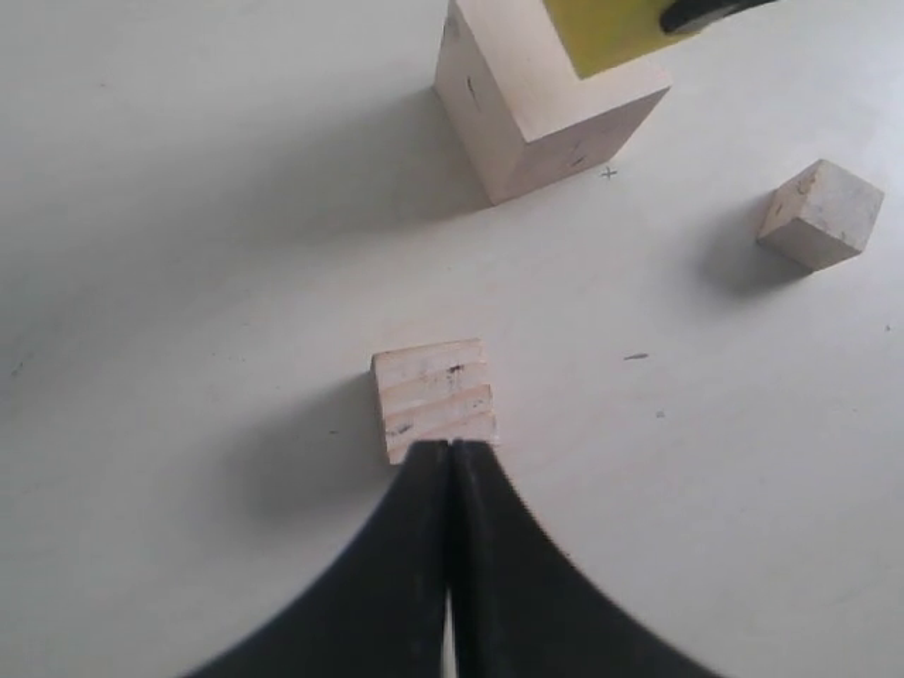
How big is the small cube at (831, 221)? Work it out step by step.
Physical span ≈ 5.4 cm
Edge pixels: (776, 193), (868, 240)
Apparent span = √((868 − 776)² + (240 − 193)²) = 103 px
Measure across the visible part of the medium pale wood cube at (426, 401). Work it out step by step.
Physical span ≈ 4.9 cm
Edge pixels: (380, 410), (490, 390)
Apparent span = √((490 − 380)² + (410 − 390)²) = 112 px
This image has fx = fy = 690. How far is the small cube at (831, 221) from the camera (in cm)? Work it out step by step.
Depth = focal length × physical span / apparent span = 690 × 5.4 / 103 = 36.2 cm
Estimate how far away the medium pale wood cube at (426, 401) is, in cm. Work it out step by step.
Depth = focal length × physical span / apparent span = 690 × 4.9 / 112 = 30.2 cm
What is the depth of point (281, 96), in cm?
38.0
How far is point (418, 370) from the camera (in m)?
0.30
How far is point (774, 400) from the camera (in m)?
0.38
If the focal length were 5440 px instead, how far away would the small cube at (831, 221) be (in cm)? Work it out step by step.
Depth = focal length × physical span / apparent span = 5440 × 5.4 / 103 = 285.2 cm
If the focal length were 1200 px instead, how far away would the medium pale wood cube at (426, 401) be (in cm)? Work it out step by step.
Depth = focal length × physical span / apparent span = 1200 × 4.9 / 112 = 52.5 cm
